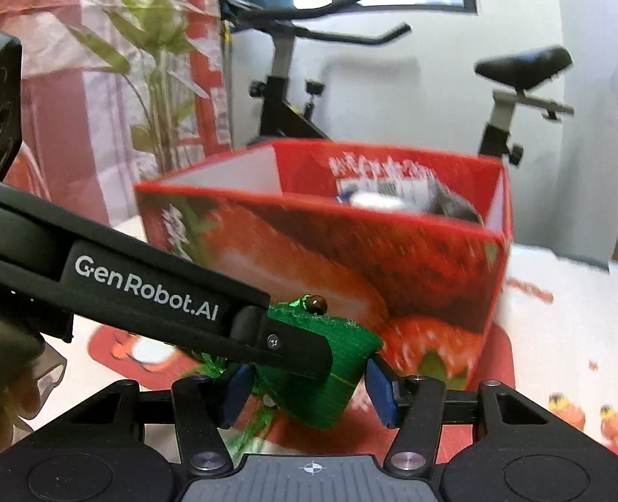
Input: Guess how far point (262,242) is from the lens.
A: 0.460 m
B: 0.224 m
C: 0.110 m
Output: B: 0.224 m
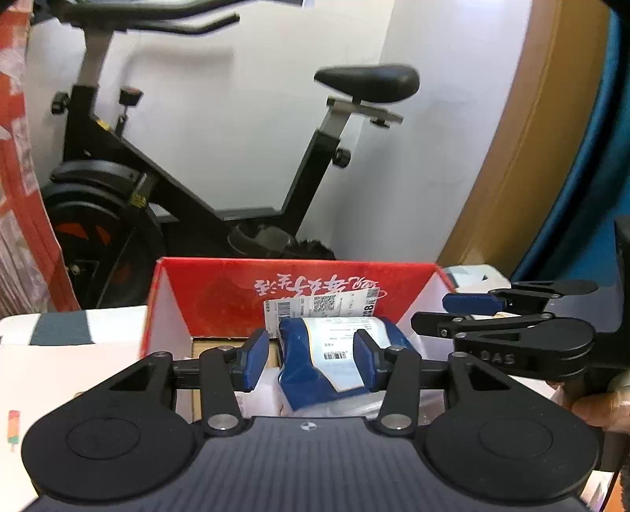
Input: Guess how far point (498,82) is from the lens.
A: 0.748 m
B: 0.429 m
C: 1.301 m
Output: B: 0.429 m
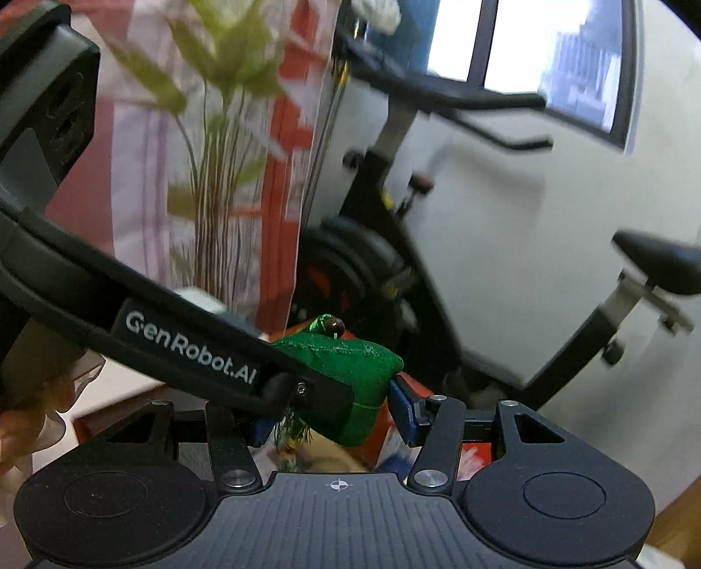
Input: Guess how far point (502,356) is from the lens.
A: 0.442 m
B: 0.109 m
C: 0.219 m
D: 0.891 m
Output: D: 0.891 m
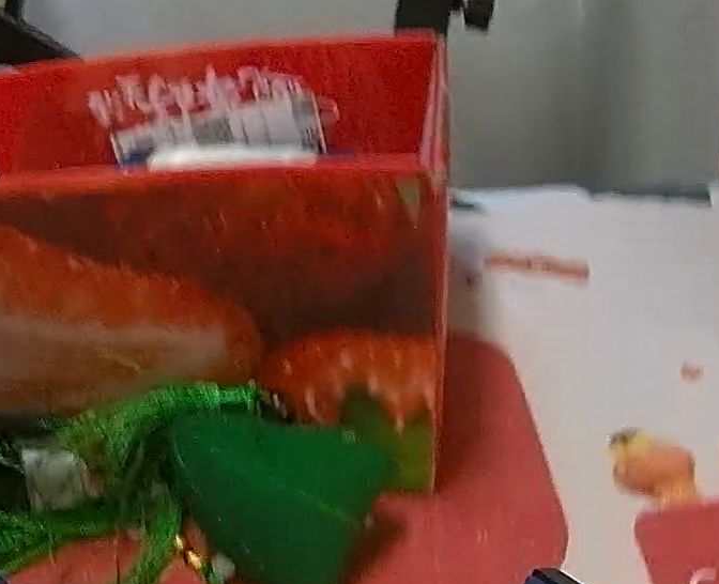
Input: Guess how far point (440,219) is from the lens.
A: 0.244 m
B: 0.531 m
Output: A: 0.244 m
